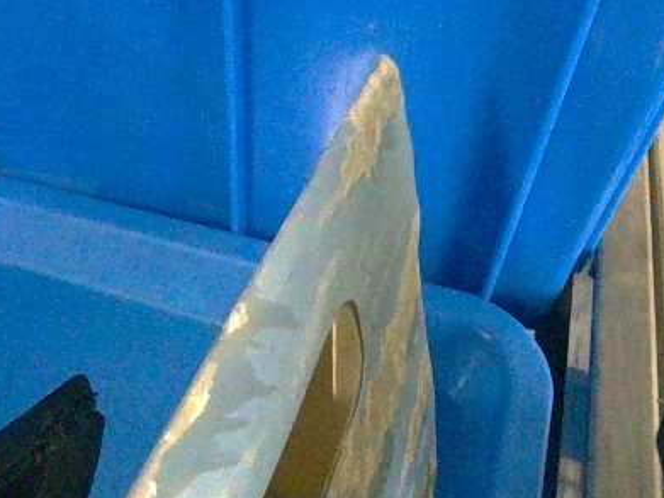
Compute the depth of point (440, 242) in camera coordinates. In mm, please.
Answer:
~247 millimeters
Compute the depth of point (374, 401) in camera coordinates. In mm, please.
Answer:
~117 millimeters
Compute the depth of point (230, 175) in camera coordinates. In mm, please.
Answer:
~245 millimeters
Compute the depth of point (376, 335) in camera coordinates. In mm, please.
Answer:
~119 millimeters
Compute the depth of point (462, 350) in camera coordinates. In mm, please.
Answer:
~240 millimeters
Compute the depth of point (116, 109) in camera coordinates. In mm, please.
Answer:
~243 millimeters
